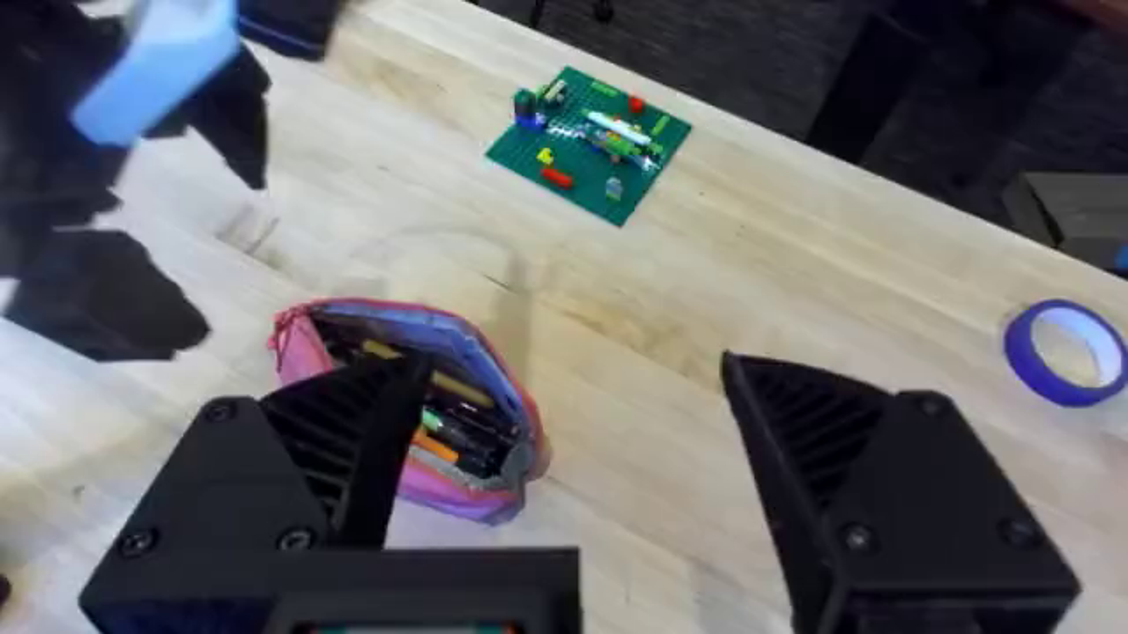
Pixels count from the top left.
(1) In the real world, how wide is the green board? Report lengths in millimeters. Format: JSON
Solution: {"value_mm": 166}
(2) Does the bag or the tape sit farther from the camera? Format: JSON
Solution: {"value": "tape"}
